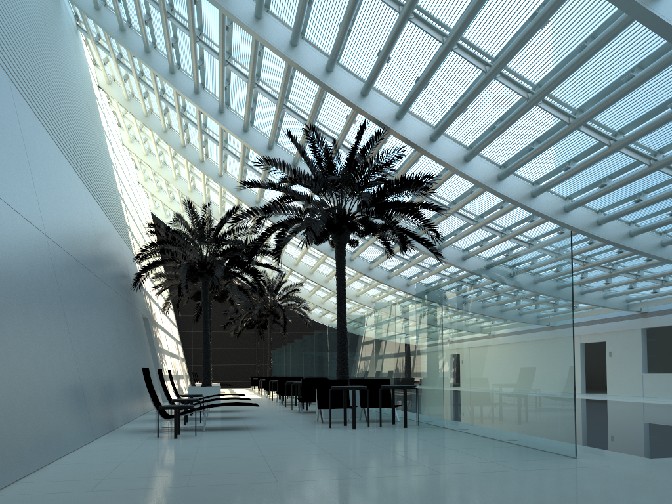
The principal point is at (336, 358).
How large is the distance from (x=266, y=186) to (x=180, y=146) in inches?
527

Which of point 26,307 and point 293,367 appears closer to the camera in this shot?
point 26,307

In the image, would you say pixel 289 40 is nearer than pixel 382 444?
No

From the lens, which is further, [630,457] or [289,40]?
[289,40]

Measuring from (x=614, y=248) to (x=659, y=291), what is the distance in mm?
4641

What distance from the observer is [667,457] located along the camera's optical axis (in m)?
6.95

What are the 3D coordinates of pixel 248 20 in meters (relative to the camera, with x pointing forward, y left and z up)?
(12.78, 1.96, 7.56)

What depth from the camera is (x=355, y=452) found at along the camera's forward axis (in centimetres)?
730

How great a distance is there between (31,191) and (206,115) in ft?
44.7

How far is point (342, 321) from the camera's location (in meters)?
13.5

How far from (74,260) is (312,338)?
1432cm

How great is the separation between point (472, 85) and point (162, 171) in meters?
22.2

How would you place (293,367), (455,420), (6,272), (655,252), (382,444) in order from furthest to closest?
(293,367) > (655,252) > (455,420) > (382,444) > (6,272)

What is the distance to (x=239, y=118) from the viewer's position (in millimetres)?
18752

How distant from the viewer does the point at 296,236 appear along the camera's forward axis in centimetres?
2519

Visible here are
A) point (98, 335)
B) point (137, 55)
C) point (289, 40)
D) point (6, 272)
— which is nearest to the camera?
point (6, 272)

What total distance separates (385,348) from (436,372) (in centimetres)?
290

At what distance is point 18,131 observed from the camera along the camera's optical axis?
872 cm

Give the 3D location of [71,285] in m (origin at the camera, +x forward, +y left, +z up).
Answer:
(9.91, 4.58, 1.26)

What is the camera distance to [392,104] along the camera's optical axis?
13.4 m

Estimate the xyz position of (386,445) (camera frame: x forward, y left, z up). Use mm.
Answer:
(7925, -695, -1211)

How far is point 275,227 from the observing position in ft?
45.2

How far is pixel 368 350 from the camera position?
51.4 feet
